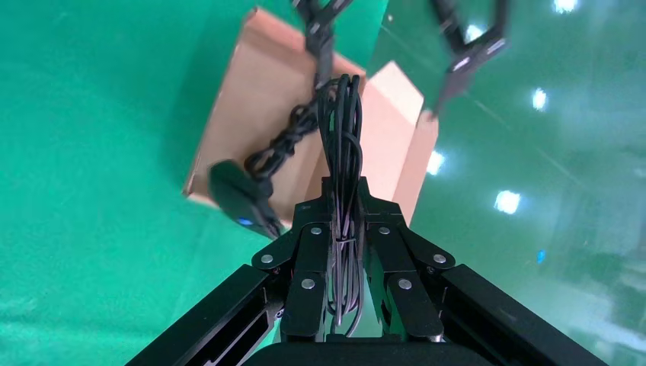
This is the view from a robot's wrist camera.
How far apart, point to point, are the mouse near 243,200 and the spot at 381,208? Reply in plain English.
Straight line: 24.7 cm.
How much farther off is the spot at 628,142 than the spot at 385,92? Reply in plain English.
The spot at 628,142 is 52.1 cm farther back.
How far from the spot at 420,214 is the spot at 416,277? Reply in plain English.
Somewhere around 54.5 cm.
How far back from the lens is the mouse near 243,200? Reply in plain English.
Its depth is about 35.1 cm.
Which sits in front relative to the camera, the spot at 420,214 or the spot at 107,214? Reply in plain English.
It looks like the spot at 107,214 is nearer.
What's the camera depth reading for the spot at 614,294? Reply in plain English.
Somewhere near 113.1 cm.
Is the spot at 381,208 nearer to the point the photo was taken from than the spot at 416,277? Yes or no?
No.
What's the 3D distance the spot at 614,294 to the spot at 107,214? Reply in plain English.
I get 149.3 cm.
